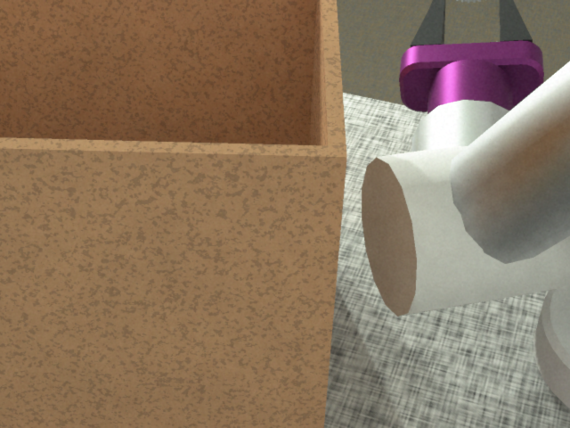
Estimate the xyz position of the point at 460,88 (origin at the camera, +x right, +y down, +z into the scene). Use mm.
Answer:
(110, -79, 605)

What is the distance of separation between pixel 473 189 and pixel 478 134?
0.07 meters

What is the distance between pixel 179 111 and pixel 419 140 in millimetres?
150

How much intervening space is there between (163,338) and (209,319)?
26 millimetres

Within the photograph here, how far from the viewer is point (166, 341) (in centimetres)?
45.4

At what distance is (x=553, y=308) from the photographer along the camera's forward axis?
22.90 inches

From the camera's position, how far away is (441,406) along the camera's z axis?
0.57 meters

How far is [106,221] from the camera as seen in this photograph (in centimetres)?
40.6

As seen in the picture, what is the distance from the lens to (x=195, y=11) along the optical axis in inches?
21.87

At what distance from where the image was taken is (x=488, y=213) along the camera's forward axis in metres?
0.50

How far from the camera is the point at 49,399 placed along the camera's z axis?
0.48 m

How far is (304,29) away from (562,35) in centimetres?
244.1

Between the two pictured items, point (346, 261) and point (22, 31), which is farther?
point (346, 261)

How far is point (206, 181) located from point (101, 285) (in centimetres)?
7.9

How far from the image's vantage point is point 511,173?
0.47 m

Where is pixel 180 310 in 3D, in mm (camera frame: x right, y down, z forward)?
(-48, 45, 440)

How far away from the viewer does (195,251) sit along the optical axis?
416mm

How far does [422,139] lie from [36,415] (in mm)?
276

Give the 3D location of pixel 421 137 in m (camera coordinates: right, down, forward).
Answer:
(0.084, -0.047, 0.588)
